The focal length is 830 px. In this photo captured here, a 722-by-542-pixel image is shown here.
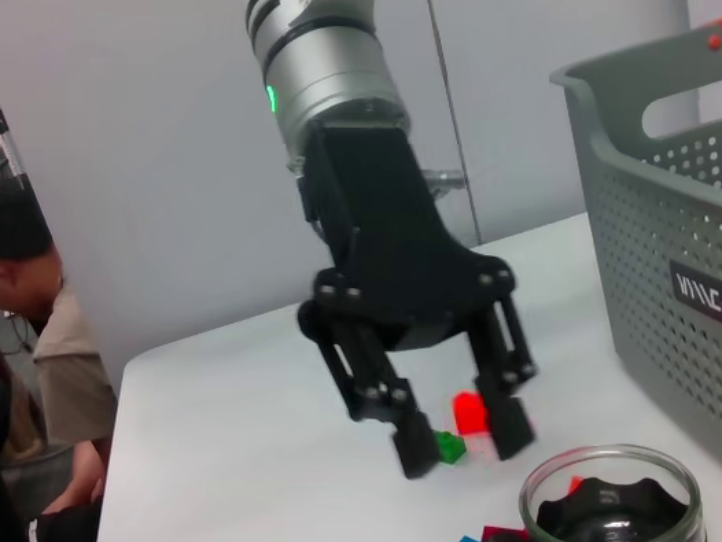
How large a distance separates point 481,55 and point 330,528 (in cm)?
51.0

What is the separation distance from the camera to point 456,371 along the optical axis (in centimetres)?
60.5

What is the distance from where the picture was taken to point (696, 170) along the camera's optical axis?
1.864 ft

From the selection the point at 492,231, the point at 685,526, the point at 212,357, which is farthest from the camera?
the point at 492,231

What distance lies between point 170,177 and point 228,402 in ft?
0.789

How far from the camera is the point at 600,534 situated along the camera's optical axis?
1.298ft

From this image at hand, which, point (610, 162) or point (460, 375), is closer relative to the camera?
point (610, 162)

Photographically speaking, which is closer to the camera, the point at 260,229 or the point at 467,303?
the point at 467,303

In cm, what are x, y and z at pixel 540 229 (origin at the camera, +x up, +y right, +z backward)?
(4.2, 18.2, -83.8)

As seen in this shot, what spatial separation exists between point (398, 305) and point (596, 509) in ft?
0.482

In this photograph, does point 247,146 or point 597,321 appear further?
point 247,146

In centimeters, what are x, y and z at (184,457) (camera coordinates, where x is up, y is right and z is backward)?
(-13.1, -12.4, -59.2)

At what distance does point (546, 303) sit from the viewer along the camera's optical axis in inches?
26.42

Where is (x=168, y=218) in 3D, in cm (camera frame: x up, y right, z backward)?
(5.0, -18.3, -79.3)

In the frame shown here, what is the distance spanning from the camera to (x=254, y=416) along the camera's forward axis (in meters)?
0.623

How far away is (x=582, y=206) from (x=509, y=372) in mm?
551

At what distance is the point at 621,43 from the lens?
838 millimetres

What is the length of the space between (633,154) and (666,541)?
28.4 cm

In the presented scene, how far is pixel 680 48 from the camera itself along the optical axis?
535 millimetres

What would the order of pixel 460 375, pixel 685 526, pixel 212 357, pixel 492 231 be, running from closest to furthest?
pixel 685 526 < pixel 460 375 < pixel 212 357 < pixel 492 231

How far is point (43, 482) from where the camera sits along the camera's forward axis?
186.2 centimetres

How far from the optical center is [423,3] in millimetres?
785

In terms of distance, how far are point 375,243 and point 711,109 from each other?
2.001 feet
